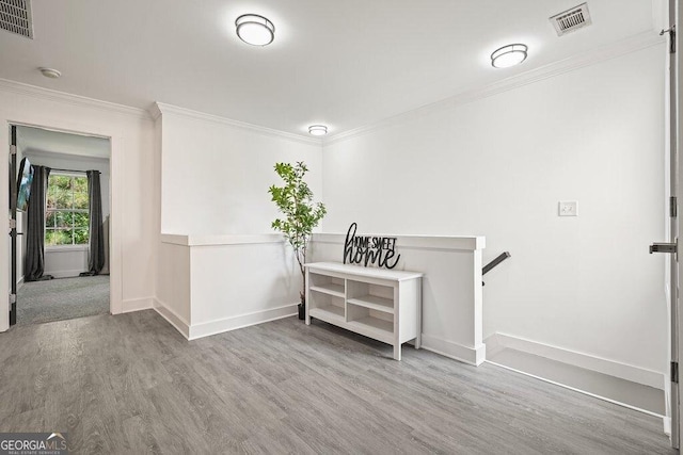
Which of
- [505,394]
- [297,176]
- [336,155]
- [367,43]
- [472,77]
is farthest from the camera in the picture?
[336,155]

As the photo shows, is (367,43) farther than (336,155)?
No

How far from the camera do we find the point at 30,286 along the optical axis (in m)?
5.64

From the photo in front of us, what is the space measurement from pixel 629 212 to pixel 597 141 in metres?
0.62

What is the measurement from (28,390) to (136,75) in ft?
8.87

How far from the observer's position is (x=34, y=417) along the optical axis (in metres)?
1.85

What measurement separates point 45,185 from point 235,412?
7190 mm

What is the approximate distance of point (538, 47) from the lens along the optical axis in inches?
101

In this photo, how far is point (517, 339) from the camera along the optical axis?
10.1 ft

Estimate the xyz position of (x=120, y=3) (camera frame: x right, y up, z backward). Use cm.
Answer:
(-144, 145, -207)

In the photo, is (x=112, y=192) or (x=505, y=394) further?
(x=112, y=192)

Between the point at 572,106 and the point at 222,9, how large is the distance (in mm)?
2872

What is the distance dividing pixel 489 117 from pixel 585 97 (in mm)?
805

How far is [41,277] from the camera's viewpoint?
627cm

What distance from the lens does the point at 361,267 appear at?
3373 mm

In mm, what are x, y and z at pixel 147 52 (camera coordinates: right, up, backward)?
(-1605, 1451, -2652)

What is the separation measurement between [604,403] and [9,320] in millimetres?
5344

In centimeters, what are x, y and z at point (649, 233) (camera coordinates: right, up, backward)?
(230, -5, -239)

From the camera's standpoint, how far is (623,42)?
2.46 m

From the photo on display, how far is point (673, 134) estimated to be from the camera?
1625 millimetres

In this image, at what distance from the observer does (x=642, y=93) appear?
242 centimetres

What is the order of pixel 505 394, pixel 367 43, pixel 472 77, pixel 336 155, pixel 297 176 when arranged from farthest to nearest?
1. pixel 336 155
2. pixel 297 176
3. pixel 472 77
4. pixel 367 43
5. pixel 505 394

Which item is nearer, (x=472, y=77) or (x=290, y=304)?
(x=472, y=77)
